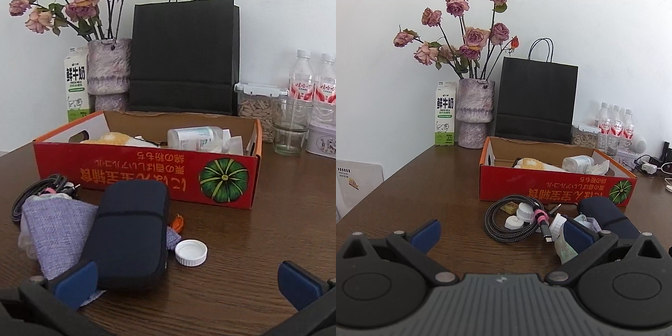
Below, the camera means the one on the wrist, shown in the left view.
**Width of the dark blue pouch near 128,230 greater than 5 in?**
no

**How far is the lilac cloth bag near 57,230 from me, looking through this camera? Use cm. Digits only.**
20.6

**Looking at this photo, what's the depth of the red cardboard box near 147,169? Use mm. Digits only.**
345

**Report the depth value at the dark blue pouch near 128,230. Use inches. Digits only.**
9.0

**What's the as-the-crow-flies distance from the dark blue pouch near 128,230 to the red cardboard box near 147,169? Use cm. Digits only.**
13.1

